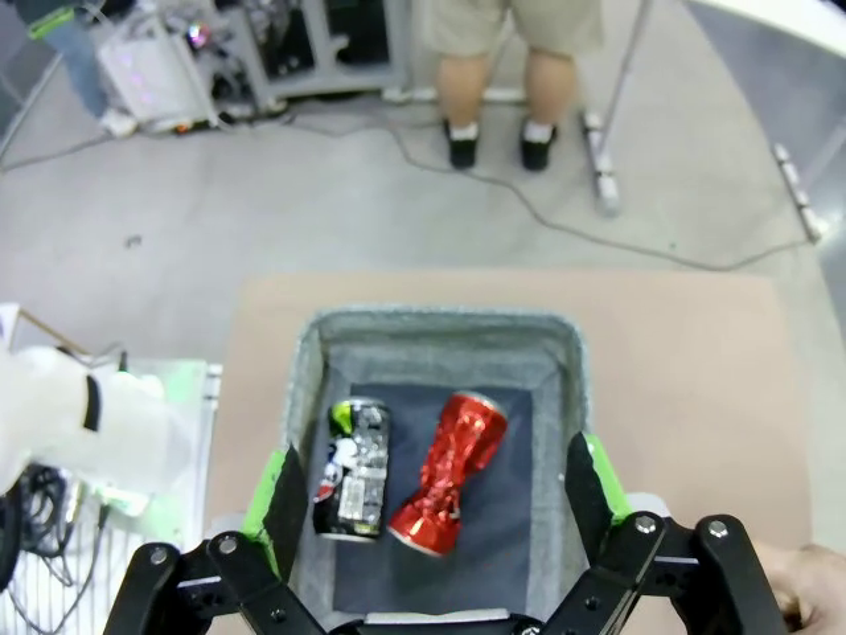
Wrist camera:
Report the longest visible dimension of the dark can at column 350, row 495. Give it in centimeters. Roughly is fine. 11 cm.
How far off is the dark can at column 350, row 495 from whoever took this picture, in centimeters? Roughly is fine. 36 cm.
